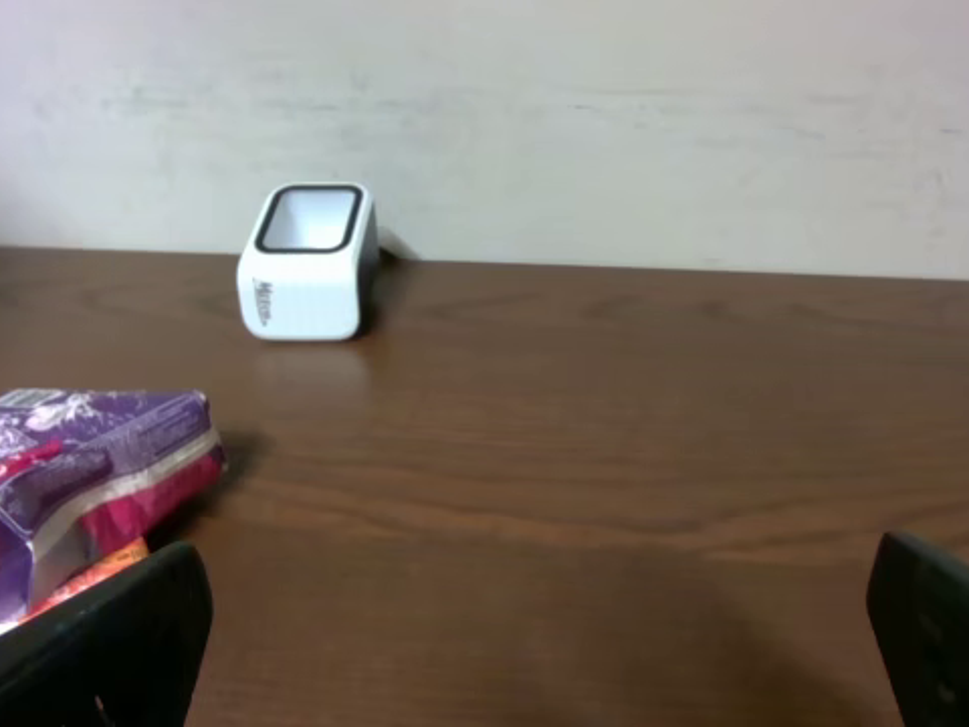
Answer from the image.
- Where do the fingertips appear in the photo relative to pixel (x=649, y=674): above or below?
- In the photo, the fingertips are above pixel (x=649, y=674).
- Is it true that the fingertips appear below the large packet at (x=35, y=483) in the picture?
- Yes.
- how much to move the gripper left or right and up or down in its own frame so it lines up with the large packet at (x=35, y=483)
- It's 7.5 inches to the left and 3.0 inches down in the gripper's frame.
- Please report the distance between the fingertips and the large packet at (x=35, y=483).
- Close to 9.7 inches.
